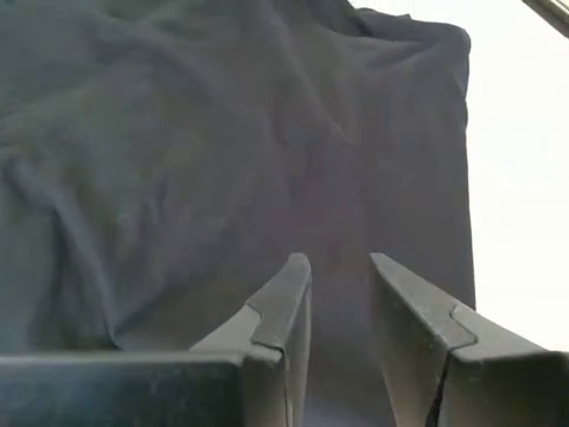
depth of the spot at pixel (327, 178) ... 26.0 cm
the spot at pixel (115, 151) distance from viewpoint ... 25.9 cm
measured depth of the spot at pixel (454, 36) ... 36.2 cm
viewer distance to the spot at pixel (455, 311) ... 7.0 cm
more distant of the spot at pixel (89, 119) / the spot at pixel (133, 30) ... the spot at pixel (133, 30)
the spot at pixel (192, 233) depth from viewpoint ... 23.0 cm
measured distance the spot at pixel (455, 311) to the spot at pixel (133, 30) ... 34.5 cm
